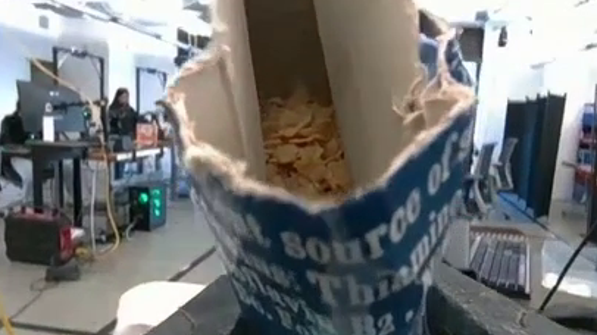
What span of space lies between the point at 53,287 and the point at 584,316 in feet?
11.397

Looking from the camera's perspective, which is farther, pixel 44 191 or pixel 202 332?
pixel 44 191

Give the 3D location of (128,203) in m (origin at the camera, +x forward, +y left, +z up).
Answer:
(4.840, 1.728, -0.370)

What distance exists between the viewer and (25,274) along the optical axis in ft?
11.960

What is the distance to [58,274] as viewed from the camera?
3.556 metres

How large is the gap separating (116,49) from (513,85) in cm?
455.3

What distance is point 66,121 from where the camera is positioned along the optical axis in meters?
4.276

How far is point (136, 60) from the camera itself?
5562 millimetres

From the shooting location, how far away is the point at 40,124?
411.2cm

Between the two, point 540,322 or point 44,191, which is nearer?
point 540,322

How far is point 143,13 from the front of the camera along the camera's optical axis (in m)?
5.502

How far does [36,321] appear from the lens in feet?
9.473

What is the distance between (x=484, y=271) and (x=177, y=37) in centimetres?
514.7

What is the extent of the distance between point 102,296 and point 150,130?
8.430ft

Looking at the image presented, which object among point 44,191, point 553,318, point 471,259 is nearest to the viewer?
point 553,318

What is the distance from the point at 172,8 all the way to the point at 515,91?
4.036 meters

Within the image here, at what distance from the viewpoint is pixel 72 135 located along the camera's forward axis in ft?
14.077

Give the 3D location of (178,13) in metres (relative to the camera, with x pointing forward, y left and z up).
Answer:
(5.587, 1.383, 1.769)

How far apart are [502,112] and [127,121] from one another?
417.9cm

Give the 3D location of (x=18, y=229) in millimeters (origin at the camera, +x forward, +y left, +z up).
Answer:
(3786, 2247, -503)

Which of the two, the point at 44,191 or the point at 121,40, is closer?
the point at 44,191

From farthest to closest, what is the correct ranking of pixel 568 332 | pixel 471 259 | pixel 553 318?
1. pixel 471 259
2. pixel 553 318
3. pixel 568 332

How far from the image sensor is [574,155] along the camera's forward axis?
5.379m
